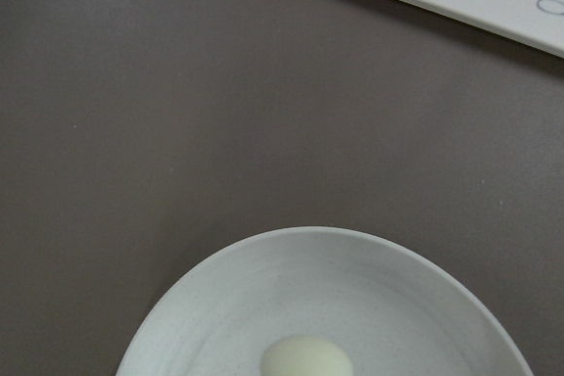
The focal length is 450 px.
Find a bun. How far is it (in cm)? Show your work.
Position in the image: (305, 370)
Edges: (260, 366), (352, 366)
Span in the image = 352 - 260 = 92 px
Actual span ≈ 4.4 cm
Depth = focal length × actual span / span in the image = 450 × 4.4 / 92 = 21.5 cm
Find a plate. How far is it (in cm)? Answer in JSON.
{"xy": [411, 307], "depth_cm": 21.9}
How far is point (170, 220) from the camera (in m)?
0.260
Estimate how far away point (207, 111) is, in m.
0.284
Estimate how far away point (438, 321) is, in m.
0.214
